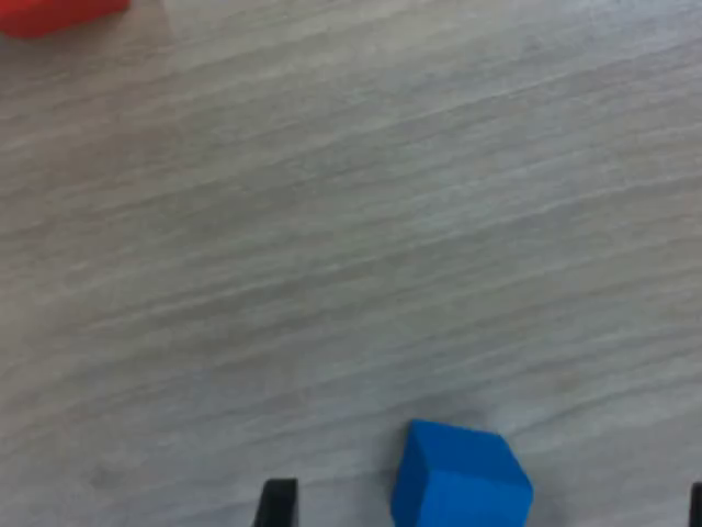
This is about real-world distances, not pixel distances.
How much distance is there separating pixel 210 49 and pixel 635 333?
4.99 inches

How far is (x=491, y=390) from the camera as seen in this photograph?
176mm

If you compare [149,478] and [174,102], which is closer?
[174,102]

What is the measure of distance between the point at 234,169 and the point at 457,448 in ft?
0.284

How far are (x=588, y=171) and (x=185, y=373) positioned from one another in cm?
11.1

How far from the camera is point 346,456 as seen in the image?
6.97 inches

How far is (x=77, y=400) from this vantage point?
167 mm

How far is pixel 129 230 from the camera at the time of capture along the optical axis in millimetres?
158

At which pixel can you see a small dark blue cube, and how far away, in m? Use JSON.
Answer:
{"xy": [463, 478], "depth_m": 0.153}

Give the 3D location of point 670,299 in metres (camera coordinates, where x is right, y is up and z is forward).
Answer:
(0.083, -0.009, 0.174)

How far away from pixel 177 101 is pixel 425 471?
0.334 ft

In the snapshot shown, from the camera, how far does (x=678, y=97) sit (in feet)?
0.532

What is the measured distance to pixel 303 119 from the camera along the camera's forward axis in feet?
0.511

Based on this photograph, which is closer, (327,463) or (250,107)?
(250,107)

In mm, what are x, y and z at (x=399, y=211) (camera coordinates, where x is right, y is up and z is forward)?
(12, 13, 163)

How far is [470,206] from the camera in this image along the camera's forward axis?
16.4 cm

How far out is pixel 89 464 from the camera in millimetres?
172
